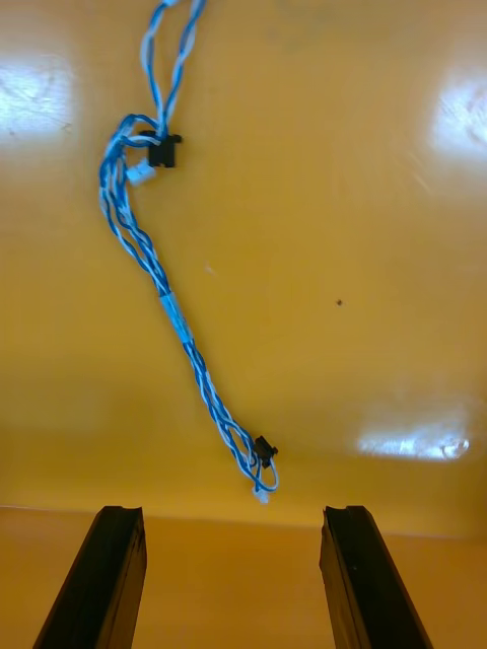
Query: How far apart are the surface at [136, 450] and the surface at [213, 462] in real space, point to point (millimeters)? Leave out the unit.
Result: 35
Query: How far into the scene is the surface at [275, 356], counting from the camera (millimeters)? Leave out the unit.
Result: 161
Query: Estimate the distance between the camera and the surface at [213, 462]. Report lengths in millimeters. Leave out the unit.
Result: 180
